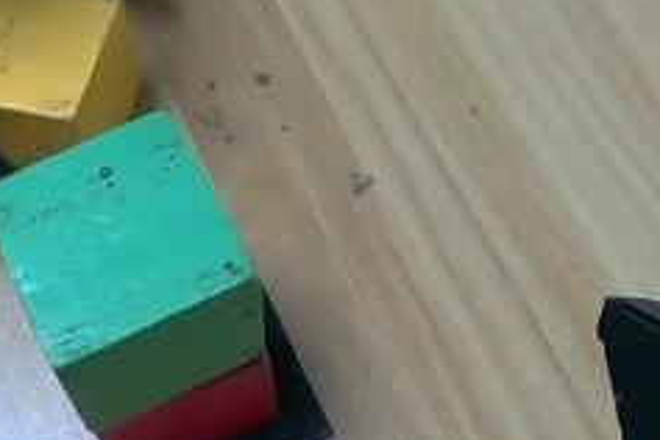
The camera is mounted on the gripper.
Prompt: In the picture, is the yellow block located at (37, 68) further left or further right than the red block located at (235, 402)?
Response: left

Prompt: With the gripper fingers opening to 90 mm, is the green block located at (118, 238) too wide to fit between them?
Response: no

Prompt: To place the green block located at (118, 238) at the red block located at (235, 402), which direction across the image would it travel, left or right?
Response: right

Prompt: The red block located at (235, 402) remains still. In the picture, must the yellow block located at (37, 68) travel down or up to get to it?
Response: down

Prompt: To get to the green block located at (118, 238), does the yellow block located at (37, 68) need to travel up or down in the frame?
Response: down

